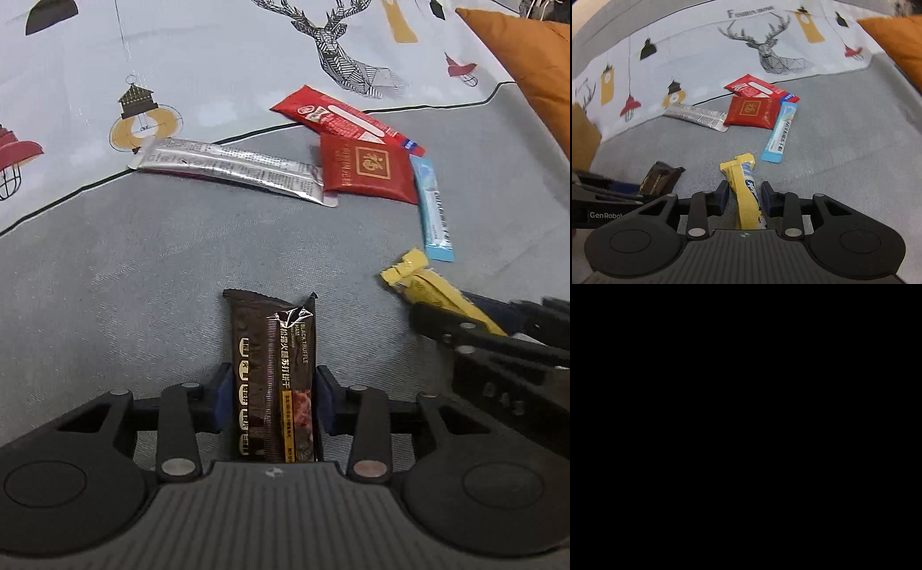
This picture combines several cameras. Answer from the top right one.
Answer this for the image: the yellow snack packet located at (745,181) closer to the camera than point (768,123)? yep
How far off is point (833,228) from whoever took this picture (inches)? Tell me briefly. Seen from the camera, point (833,228) lies at a depth of 2.2 in.
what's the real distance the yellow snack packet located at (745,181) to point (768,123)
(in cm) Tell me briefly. The 3D distance between the yellow snack packet located at (745,181) and point (768,123) comes to 11.2 cm.
